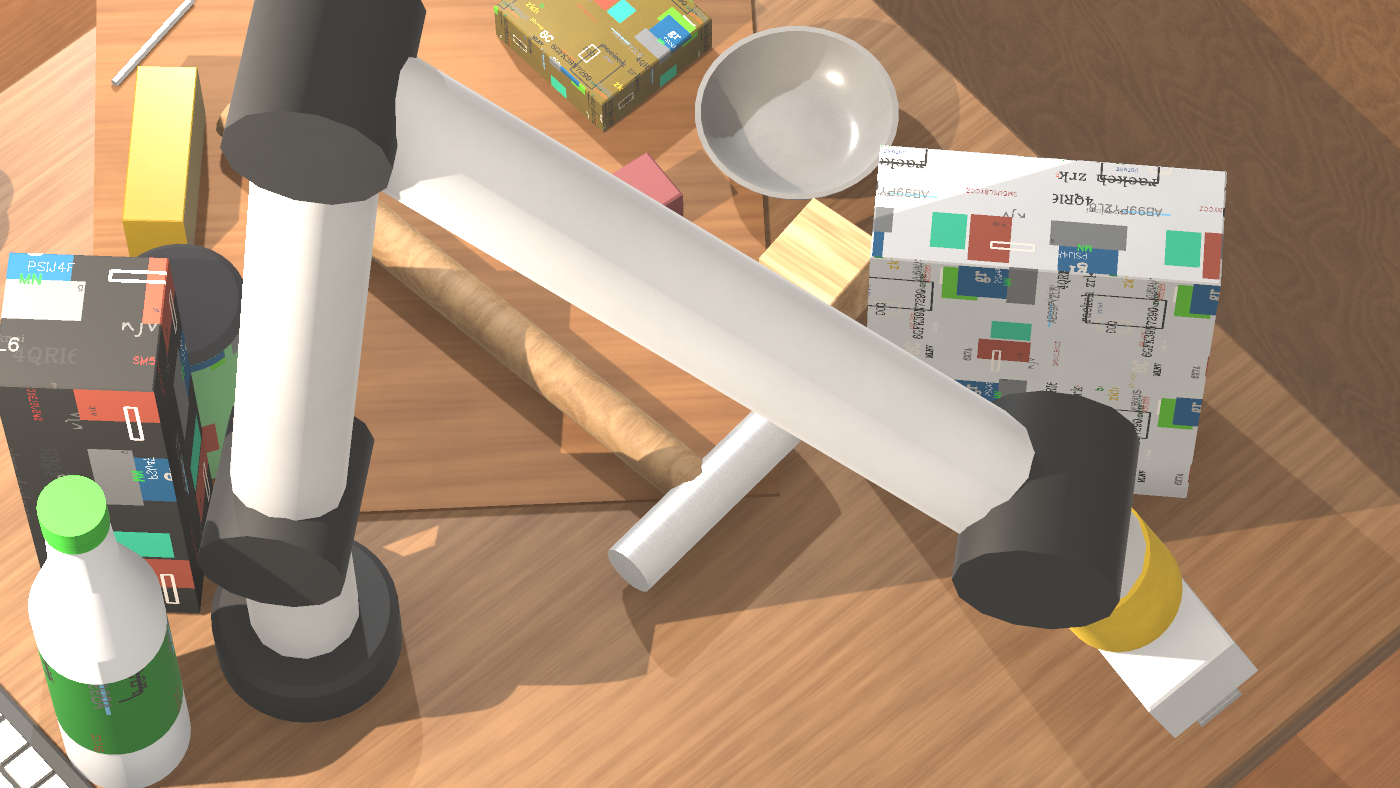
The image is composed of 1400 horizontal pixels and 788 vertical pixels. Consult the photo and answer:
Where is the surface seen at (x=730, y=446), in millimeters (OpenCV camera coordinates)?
(15, 25, 2470)

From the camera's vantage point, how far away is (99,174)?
8.454 ft

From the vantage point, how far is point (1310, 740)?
3.15 m

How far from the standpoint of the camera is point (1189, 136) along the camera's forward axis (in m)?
2.98

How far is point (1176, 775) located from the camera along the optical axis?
7.929 feet

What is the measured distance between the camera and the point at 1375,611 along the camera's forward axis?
2.46m

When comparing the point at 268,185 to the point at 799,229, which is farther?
the point at 799,229

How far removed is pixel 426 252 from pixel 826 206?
19.7 centimetres

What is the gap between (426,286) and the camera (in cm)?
252.0

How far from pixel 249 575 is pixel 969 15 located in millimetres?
935

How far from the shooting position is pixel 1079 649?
2449mm

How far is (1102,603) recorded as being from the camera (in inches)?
81.47

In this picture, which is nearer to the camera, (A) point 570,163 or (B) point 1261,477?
(A) point 570,163

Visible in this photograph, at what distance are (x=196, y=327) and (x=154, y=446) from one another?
0.10 metres

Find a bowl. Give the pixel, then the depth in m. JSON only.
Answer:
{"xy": [796, 112], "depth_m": 2.586}

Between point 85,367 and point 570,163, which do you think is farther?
point 85,367

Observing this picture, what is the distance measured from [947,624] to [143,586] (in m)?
0.40

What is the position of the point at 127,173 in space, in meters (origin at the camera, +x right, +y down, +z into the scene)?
(-0.280, -0.108, 2.523)
